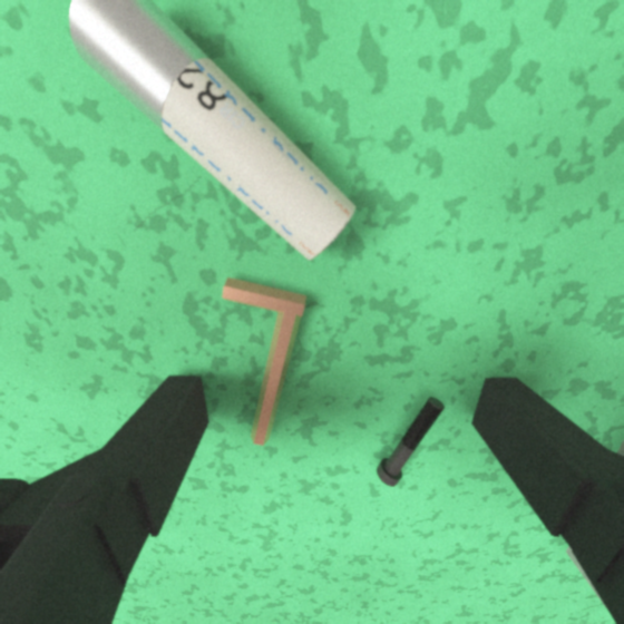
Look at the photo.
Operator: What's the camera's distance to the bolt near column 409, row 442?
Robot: It's roughly 83 mm from the lens.
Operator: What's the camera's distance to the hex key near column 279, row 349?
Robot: It's roughly 71 mm from the lens.
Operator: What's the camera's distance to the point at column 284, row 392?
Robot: It's roughly 83 mm from the lens.
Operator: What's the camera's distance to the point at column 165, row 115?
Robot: It's roughly 44 mm from the lens.
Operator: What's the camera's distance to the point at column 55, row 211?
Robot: It's roughly 62 mm from the lens.
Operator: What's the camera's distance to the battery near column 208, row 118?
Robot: It's roughly 43 mm from the lens.
